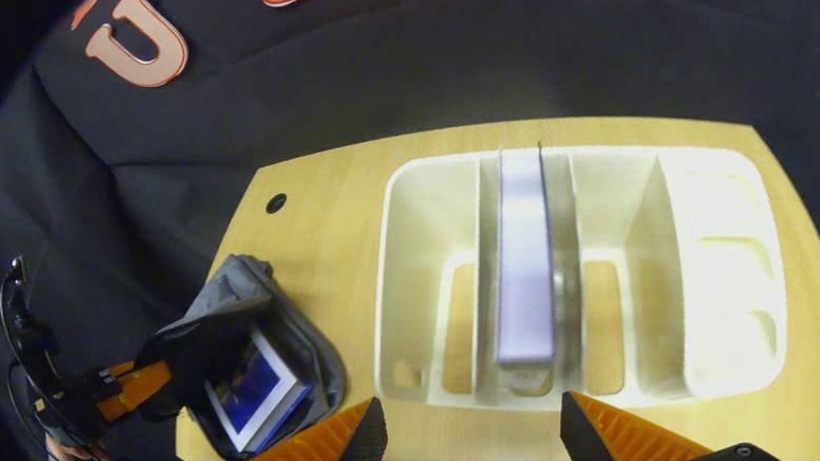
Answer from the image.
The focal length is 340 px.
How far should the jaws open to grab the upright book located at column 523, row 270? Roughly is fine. about 28 millimeters
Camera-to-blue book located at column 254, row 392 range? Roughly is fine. about 361 millimeters
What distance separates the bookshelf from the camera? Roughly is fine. about 206 millimeters
